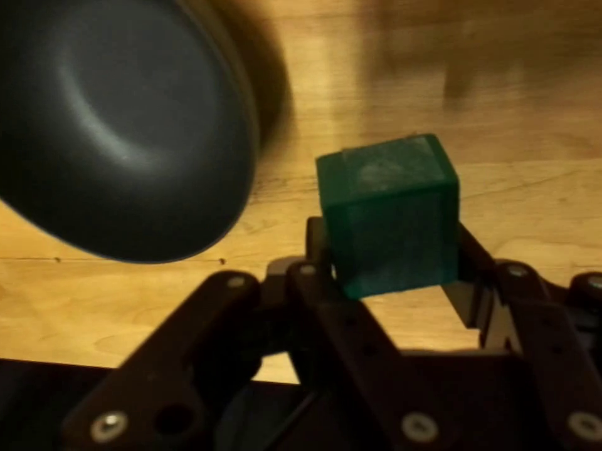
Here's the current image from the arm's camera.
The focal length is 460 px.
Which is the more distant of pixel (500, 356) and the green cube seen at (394, 219)? the green cube seen at (394, 219)
What's nearer the camera in this picture, pixel (102, 160) or pixel (574, 129)? pixel (574, 129)
At what distance from the camera does the black bowl seen at (115, 150) appear? Say it as you would aloud. twenty-nine centimetres
Distance of pixel (129, 51) from the lens? Say it as you would aloud. twenty-six centimetres
Given pixel (187, 96) and pixel (422, 403), return the one closer to the camera. pixel (422, 403)
Please verify whether the lens is less than 10 centimetres from pixel (185, 209). (Y/N) N
